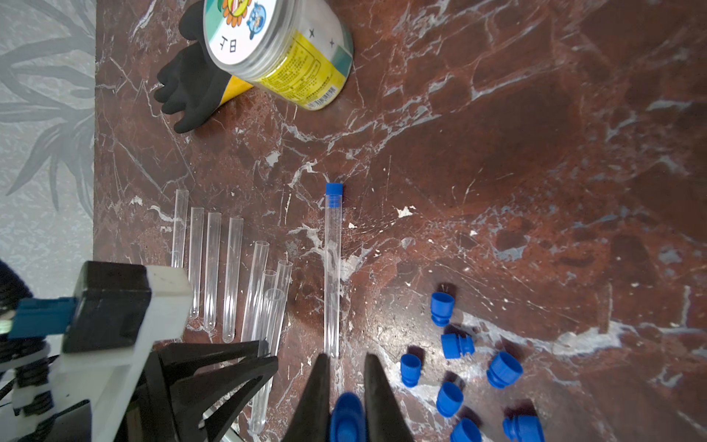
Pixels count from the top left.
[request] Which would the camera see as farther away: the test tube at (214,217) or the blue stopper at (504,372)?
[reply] The test tube
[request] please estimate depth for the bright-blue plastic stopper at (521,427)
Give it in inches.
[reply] 6.2 in
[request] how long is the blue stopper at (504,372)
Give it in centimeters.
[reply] 2.3 cm
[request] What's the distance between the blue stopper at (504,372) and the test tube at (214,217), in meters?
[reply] 0.324 m
